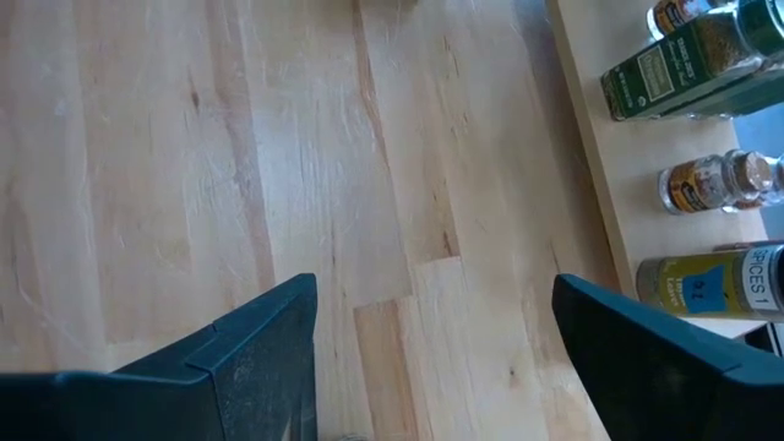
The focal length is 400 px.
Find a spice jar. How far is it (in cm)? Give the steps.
Location: (714, 181)
Edge pixels: (709, 155), (721, 208)
Size in pixels = √((721 − 709)² + (208 − 155)²) = 54 px
Real size ≈ 4.1 cm
Distance = focal length × real size / size in pixels = 400 × 4.1 / 54 = 30.4 cm
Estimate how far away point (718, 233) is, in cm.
34.0
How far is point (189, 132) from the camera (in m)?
0.233
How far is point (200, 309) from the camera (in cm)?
21.8
